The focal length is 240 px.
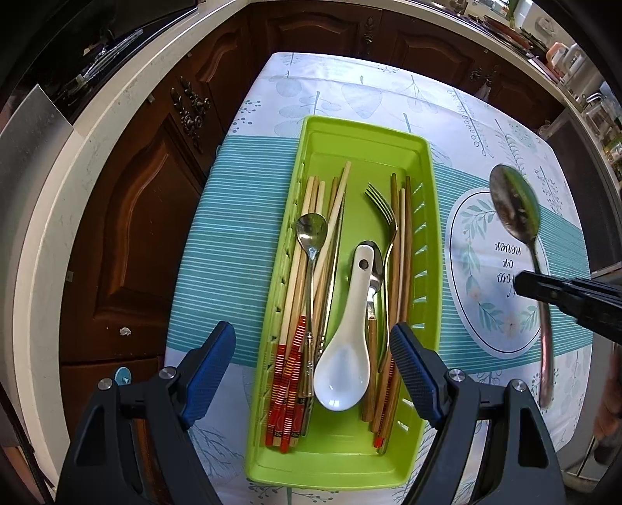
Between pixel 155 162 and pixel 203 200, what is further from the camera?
pixel 155 162

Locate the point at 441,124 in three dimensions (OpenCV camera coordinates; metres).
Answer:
(0.185, -0.195, 0.257)

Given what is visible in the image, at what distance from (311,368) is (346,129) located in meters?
0.204

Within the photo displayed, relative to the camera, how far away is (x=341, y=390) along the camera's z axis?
154 millimetres

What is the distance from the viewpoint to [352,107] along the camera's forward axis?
254 mm

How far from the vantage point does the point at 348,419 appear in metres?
0.163

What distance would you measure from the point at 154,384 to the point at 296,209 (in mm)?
157

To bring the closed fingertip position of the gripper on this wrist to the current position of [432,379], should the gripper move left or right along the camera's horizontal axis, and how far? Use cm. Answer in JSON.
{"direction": "right", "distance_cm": 4.4}

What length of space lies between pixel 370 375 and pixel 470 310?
0.118m

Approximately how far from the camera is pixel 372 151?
0.212m

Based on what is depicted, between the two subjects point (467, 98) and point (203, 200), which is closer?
point (203, 200)

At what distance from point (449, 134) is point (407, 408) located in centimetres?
32.8

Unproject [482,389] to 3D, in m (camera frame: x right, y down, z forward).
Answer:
(0.063, 0.046, 0.061)

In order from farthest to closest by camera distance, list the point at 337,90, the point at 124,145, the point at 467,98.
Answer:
the point at 467,98, the point at 337,90, the point at 124,145

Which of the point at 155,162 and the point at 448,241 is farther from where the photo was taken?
the point at 155,162

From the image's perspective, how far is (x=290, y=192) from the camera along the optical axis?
0.162m

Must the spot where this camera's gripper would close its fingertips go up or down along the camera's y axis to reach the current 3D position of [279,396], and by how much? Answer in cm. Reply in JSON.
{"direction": "down", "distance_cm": 6.4}

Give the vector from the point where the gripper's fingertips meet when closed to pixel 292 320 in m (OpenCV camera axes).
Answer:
(-0.012, 0.008, 0.047)

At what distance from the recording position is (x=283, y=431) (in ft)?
0.502

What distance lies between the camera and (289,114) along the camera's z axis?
0.807 feet

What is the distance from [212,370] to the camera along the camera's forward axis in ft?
0.281

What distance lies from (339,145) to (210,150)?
1.124ft

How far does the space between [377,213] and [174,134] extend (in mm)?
328

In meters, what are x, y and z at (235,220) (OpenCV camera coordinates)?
(-0.067, -0.039, 0.207)

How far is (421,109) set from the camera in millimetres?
263

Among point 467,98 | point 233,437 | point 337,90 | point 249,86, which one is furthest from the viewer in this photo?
point 249,86

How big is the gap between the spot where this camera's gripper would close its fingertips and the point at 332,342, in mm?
48
